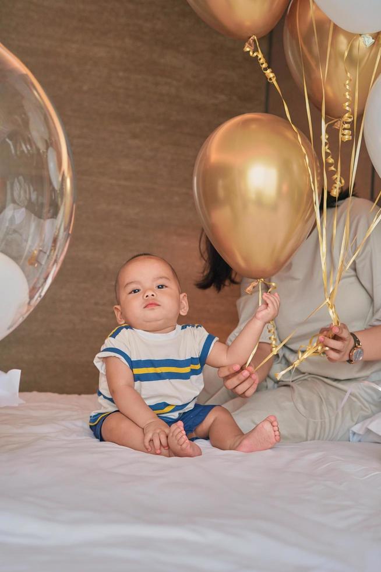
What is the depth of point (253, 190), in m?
1.26
